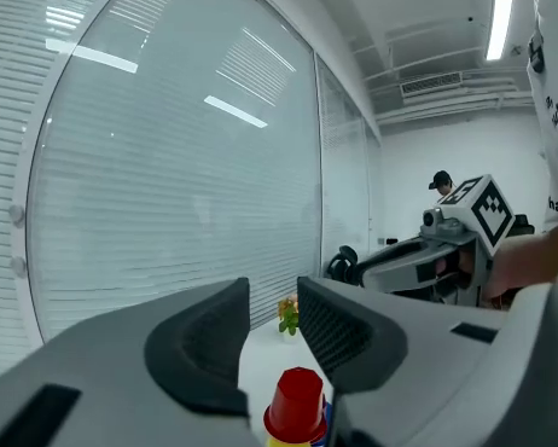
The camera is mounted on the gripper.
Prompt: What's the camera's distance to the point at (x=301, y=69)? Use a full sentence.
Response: Seen from the camera, the point at (x=301, y=69) lies at a depth of 80.5 centimetres.

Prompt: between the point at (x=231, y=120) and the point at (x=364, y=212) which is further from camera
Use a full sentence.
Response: Between the point at (x=364, y=212) and the point at (x=231, y=120), the one that lies farther from the camera is the point at (x=364, y=212).

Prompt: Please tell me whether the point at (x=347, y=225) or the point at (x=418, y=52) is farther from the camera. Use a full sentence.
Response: Of the point at (x=347, y=225) and the point at (x=418, y=52), the one sitting further away is the point at (x=418, y=52).

